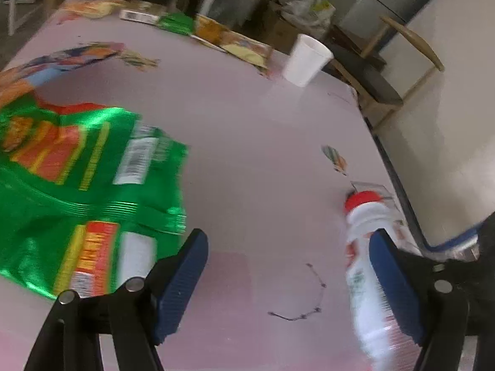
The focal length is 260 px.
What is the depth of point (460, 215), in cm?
107.4
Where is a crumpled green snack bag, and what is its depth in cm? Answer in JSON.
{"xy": [62, 189], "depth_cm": 14.0}
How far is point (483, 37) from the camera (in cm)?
104.3
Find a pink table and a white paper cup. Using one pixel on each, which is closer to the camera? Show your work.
Pink table: at (264, 147), depth ≈ 31.2 cm
White paper cup: at (307, 60), depth ≈ 42.9 cm
Depths: 31.2 < 42.9
Closer: pink table
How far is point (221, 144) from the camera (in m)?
0.278
